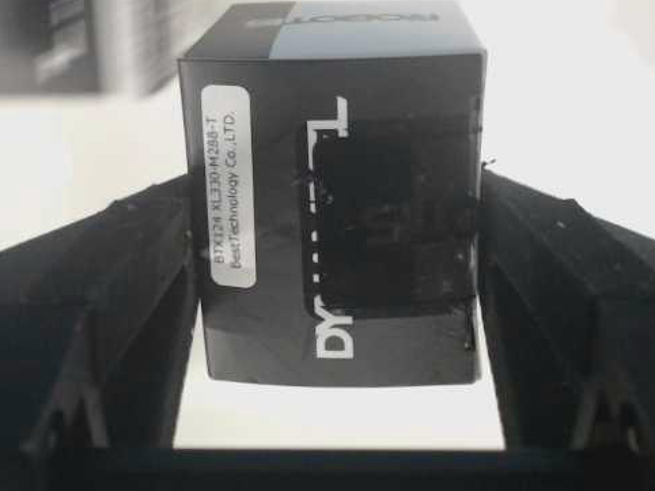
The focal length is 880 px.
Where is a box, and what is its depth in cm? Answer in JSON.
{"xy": [333, 110], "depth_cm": 12.5}
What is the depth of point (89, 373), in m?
0.094
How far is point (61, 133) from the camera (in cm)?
26.3
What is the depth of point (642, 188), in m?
0.266
